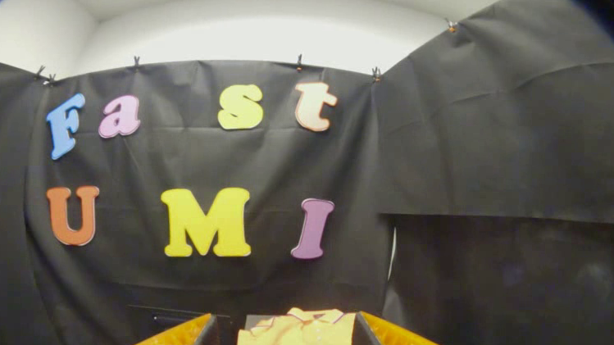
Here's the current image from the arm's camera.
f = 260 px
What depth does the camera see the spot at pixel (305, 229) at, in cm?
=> 111.4 centimetres.
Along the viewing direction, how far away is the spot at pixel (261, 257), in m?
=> 1.049 metres.
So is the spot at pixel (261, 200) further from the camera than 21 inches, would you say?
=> Yes.
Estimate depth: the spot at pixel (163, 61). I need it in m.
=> 1.004 metres.
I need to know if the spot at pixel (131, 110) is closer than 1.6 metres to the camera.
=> Yes.
